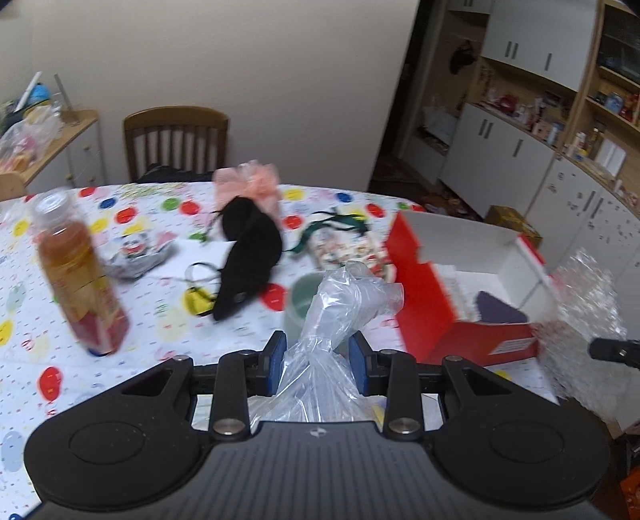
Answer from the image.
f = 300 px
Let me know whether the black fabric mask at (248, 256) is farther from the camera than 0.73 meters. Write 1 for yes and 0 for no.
0

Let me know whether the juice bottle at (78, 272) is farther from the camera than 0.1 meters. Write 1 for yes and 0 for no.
1

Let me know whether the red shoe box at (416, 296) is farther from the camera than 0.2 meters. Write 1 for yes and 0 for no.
1

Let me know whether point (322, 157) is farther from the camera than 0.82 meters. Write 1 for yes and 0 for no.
1

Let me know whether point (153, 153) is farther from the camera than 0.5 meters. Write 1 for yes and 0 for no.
1

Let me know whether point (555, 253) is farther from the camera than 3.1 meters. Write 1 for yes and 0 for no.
0

